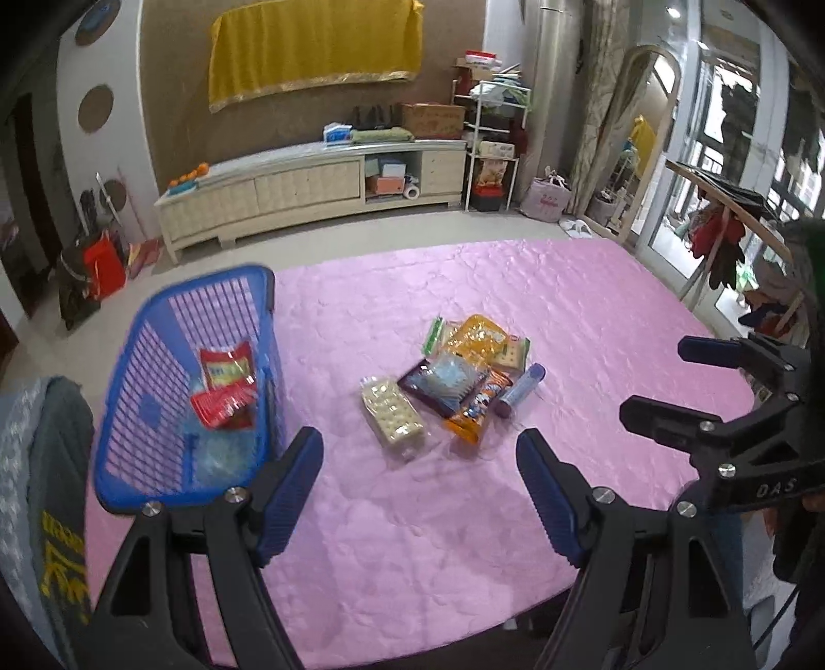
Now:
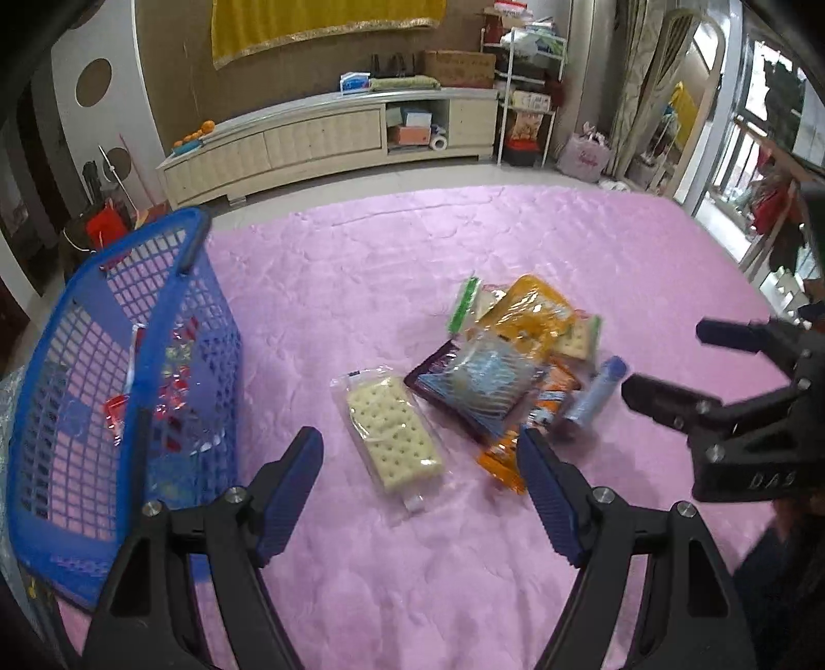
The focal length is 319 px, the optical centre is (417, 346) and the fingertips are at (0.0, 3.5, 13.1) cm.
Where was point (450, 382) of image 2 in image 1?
[426, 381]
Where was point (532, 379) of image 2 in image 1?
[478, 379]
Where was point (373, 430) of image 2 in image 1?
[380, 411]
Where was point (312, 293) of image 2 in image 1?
[328, 330]
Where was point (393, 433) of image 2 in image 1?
[392, 411]
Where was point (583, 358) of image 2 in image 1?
[514, 366]
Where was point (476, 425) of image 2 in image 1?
[443, 406]
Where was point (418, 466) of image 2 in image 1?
[409, 429]
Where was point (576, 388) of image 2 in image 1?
[508, 385]
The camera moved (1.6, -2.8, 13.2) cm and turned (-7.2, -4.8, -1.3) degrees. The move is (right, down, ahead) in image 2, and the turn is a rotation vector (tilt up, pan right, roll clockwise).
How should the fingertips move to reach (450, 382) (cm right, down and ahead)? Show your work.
Match in image 1: (426, 381)
Lens distortion: small
Without the rotation = (426, 381) rotated by (7.2, 4.8, 1.3) degrees = (452, 341)
Shift in y = 341 - 382 = -41 px
Pixels from centre = 341 - 346 = -5 px
Depth = (focal length · move down - pixels from centre · move ahead) / shift = (319 · (-2.8) - (-5) · 13.2) / (-41) = (-893.2 - (-66)) / (-41) = -827.2 / (-41) = 20.2 cm
Right of the camera = (x - centre x) · depth / focal length = (450 - 417) · 20.2 / 319 = 2.1 cm
Down from the camera = (y - centre y) · depth / focal length = (382 - 346) · 20.2 / 319 = 2.3 cm
From the fingertips = (right, down, depth) - fingertips = (2.1, 2.3, 20.2) - (0.0, 3.5, 13.1) = (2.1, -1.2, 7.1) cm
Between the fingers? no
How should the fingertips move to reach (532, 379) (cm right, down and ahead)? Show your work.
Match in image 1: (478, 379)
Lens distortion: small
Without the rotation = (478, 379) rotated by (7.2, 4.8, 1.3) degrees = (506, 341)
Shift in y = 341 - 379 = -38 px
Pixels from centre = 341 - 346 = -5 px
Depth = (focal length · move down - pixels from centre · move ahead) / shift = (319 · (-2.8) - (-5) · 13.2) / (-38) = (-893.2 - (-66)) / (-38) = -827.2 / (-38) = 21.8 cm
Right of the camera ≈ 8.3 cm
Down from the camera ≈ 2.4 cm
From the fingertips = (right, down, depth) - fingertips = (8.3, 2.4, 21.8) - (0.0, 3.5, 13.1) = (8.3, -1.1, 8.7) cm
Between the fingers? no
